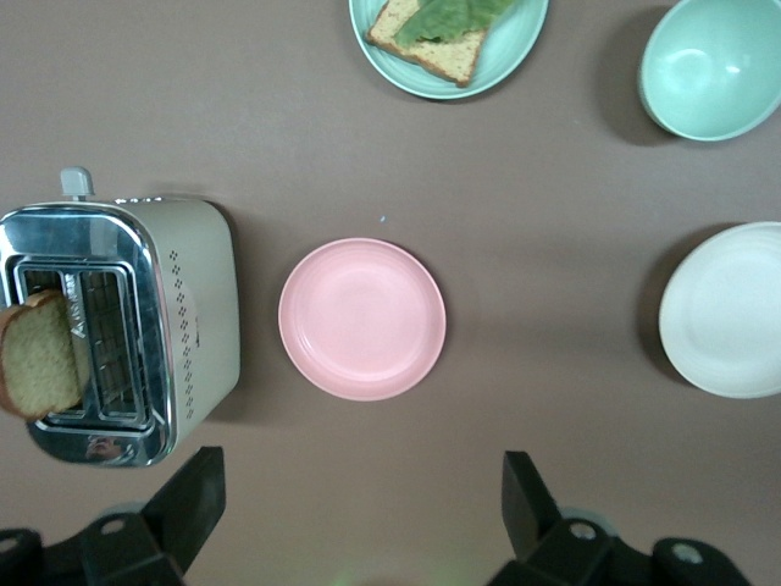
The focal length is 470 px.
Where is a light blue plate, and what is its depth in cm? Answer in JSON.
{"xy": [510, 39], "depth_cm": 48.3}
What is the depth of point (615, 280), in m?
0.544
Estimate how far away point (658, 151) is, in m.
0.510
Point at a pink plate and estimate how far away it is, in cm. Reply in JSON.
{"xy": [361, 308], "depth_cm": 57.4}
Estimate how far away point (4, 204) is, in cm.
58.1
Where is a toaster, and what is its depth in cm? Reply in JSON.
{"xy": [142, 267], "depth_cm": 39.9}
